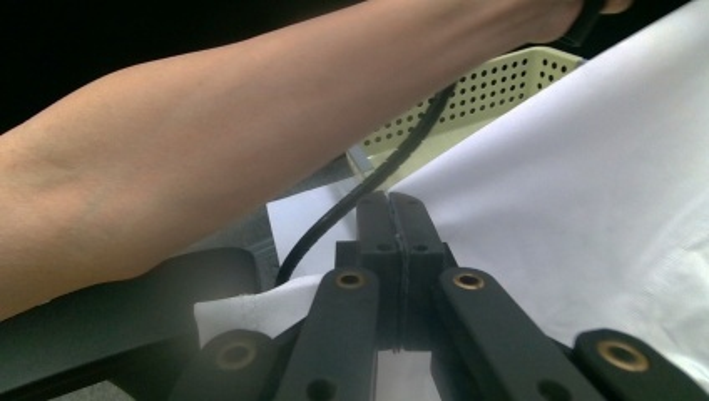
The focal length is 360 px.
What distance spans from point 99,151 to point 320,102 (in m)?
0.098

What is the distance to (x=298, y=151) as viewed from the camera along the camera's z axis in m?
0.171

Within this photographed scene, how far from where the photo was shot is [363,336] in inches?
2.29

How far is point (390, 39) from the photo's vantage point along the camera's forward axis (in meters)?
0.161

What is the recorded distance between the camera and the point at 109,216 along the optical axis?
0.527 feet

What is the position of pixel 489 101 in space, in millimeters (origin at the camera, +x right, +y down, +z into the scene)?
(178, -131, 474)

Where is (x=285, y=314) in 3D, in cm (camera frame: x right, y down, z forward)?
(-2.5, 4.3, 13.5)

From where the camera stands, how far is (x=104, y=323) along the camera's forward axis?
278mm

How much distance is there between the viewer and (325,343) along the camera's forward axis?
2.22 inches

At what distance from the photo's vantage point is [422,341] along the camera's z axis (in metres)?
0.085

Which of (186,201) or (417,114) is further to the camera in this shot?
(417,114)

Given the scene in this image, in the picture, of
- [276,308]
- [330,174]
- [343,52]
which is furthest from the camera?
[330,174]

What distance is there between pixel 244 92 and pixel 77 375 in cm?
25.4

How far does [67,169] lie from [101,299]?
18.9 centimetres

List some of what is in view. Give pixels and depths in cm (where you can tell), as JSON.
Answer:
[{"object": "white shirt", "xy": [584, 167]}, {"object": "pale yellow perforated basket", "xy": [477, 96], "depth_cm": 46.4}]

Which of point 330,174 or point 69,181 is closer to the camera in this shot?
point 69,181

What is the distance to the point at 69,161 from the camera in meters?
0.156

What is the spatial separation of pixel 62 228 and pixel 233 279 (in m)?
0.155
